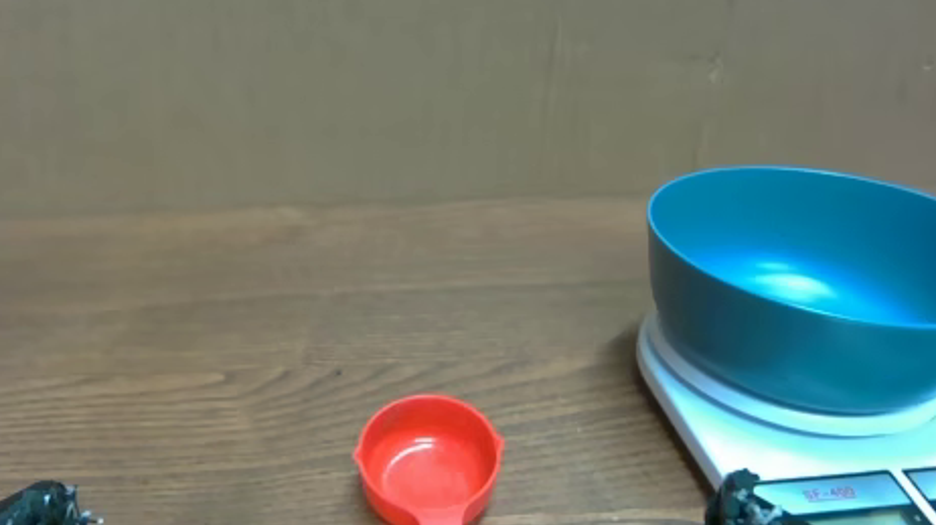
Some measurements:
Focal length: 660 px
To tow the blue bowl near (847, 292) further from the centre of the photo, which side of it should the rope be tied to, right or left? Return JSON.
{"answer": "right"}

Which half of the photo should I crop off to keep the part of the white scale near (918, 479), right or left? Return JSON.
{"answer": "left"}

